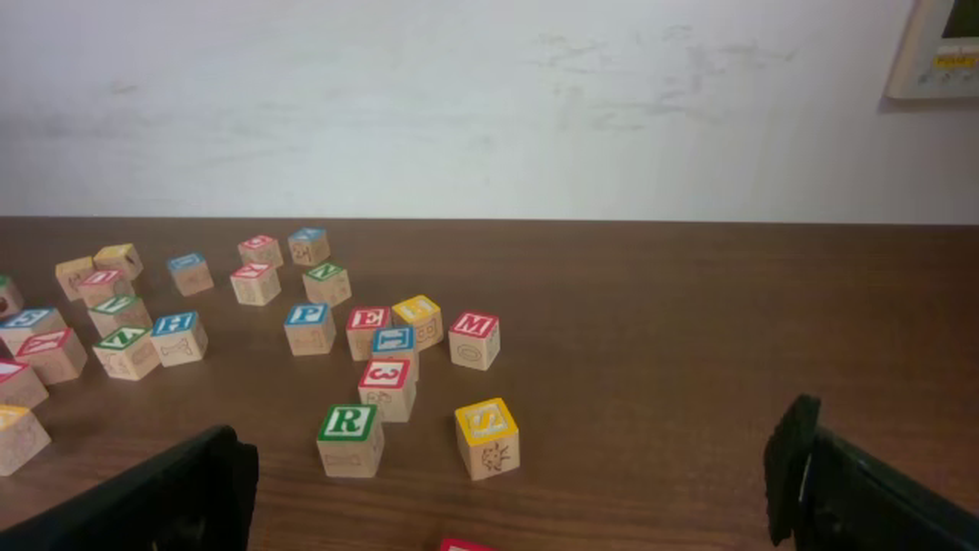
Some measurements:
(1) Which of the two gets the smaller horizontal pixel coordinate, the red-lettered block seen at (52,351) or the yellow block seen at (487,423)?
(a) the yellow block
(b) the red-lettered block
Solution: b
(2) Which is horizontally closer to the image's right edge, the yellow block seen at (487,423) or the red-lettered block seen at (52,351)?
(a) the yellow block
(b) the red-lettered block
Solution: a
